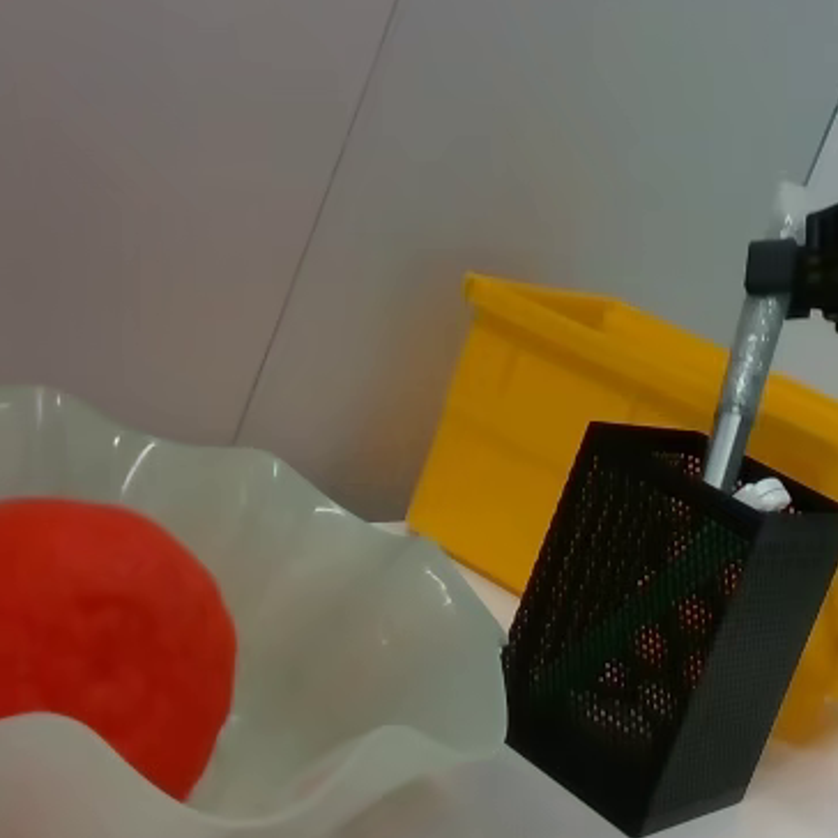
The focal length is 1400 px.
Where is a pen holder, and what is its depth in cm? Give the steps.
Location: (673, 597)
Endpoints: (587, 803), (715, 489)
Apparent size = sqrt((715 - 587)^2 + (803 - 489)^2) = 339 px
Actual size: about 10.7 cm
Depth = focal length * actual size / apparent size = 1400 * 10.7 / 339 = 44.2 cm
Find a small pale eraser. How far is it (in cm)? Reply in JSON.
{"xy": [765, 493], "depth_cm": 42.3}
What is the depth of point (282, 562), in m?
0.441
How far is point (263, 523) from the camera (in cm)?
44.8
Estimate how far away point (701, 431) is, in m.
0.556
